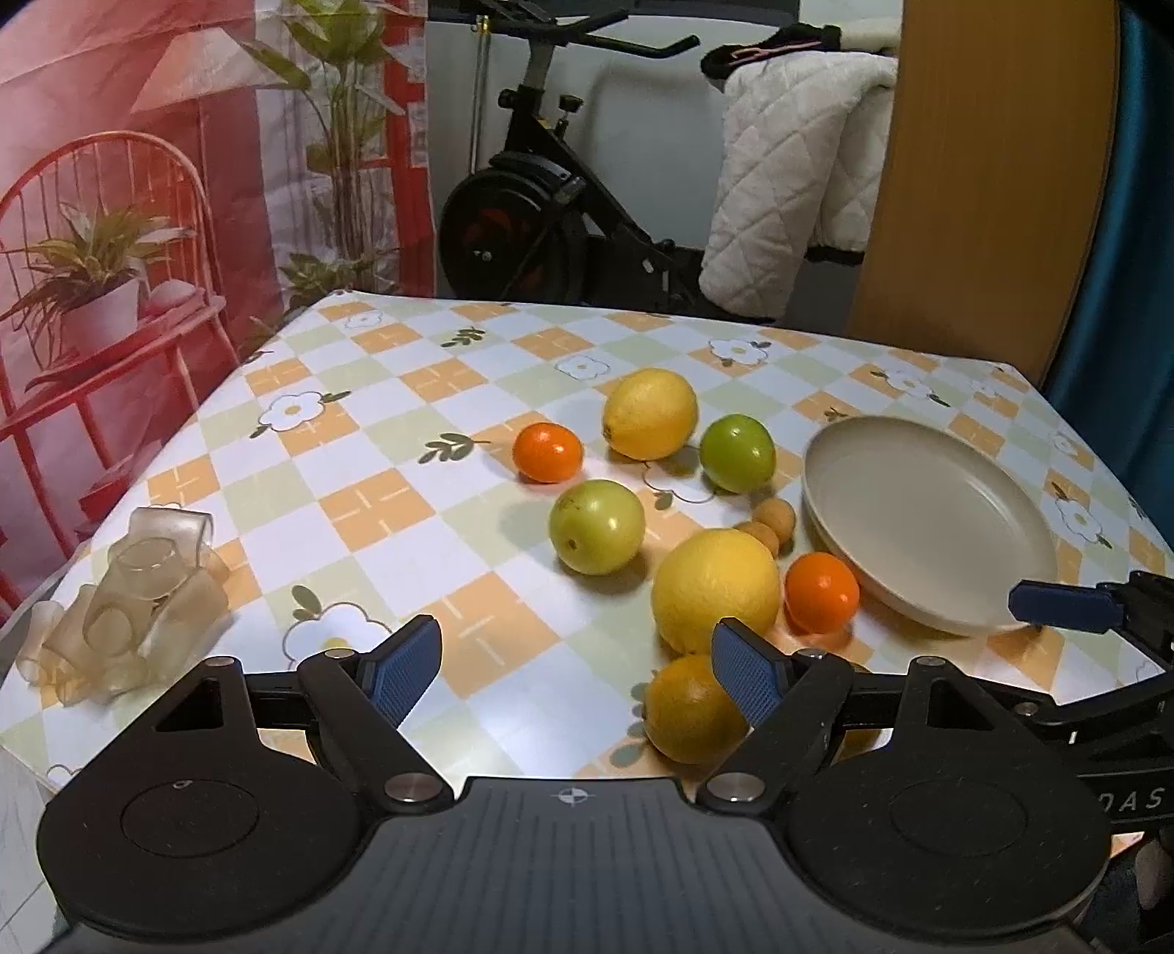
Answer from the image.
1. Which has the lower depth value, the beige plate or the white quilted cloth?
The beige plate is closest.
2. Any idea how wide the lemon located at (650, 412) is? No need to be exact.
That'd be about 58 mm.
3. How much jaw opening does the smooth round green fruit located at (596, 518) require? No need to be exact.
My estimate is 46 mm.
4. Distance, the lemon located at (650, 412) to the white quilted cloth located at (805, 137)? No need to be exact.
Best guess: 675 mm.
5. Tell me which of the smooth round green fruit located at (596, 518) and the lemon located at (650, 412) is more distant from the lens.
Farther: the lemon
